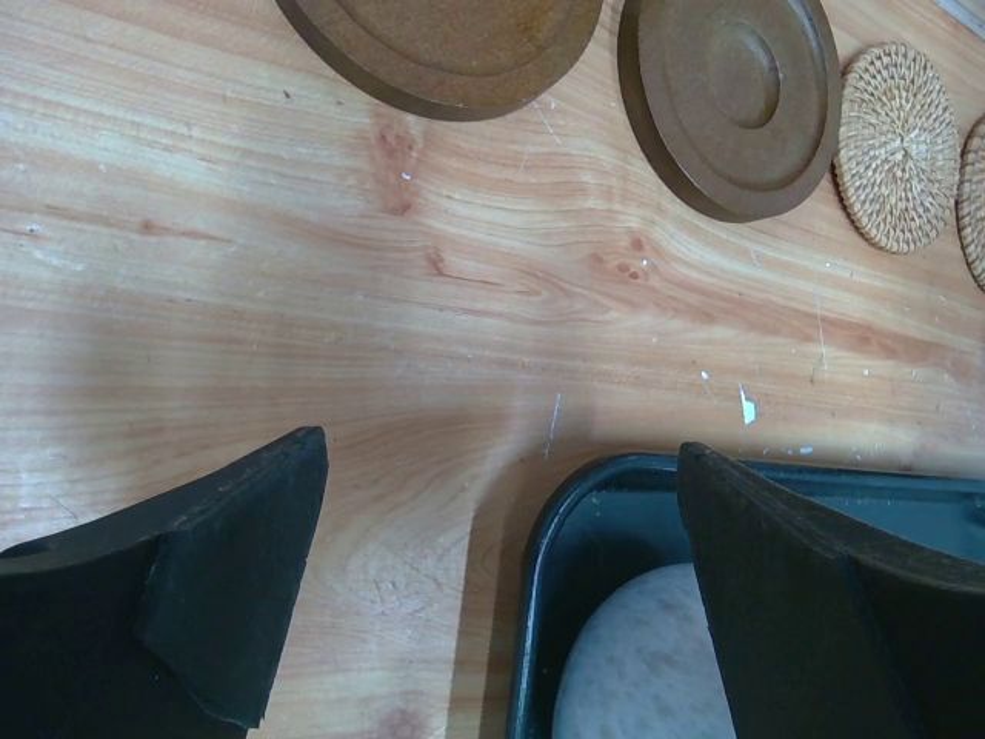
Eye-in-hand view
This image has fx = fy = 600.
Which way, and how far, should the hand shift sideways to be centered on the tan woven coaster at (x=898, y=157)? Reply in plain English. For the tan woven coaster at (x=898, y=157): 7.2 inches to the right.
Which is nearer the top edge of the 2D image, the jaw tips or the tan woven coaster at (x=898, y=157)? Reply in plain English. The tan woven coaster at (x=898, y=157) is closer to the top edge than the jaw tips.
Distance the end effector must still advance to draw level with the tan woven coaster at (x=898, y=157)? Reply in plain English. The tan woven coaster at (x=898, y=157): 7.0 inches.
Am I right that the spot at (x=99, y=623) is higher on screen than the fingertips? No.
